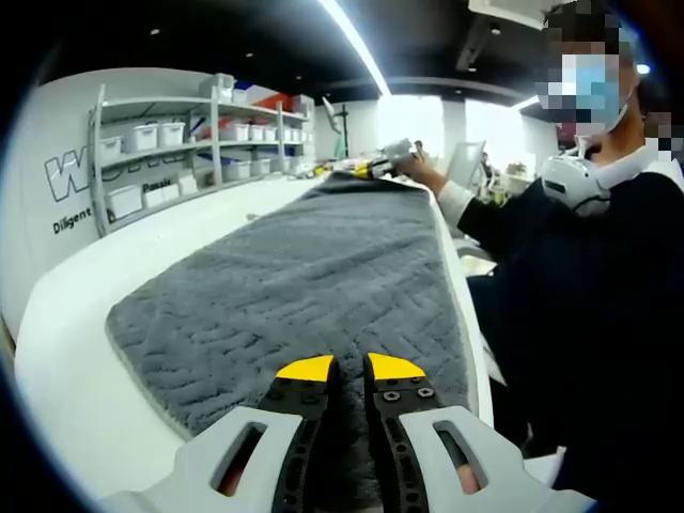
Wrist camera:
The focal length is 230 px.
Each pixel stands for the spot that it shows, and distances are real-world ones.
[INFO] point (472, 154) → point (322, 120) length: 200 in
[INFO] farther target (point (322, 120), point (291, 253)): point (322, 120)
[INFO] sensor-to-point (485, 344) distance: 8 in
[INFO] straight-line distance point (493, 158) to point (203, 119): 228 in
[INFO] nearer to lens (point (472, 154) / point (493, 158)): point (472, 154)
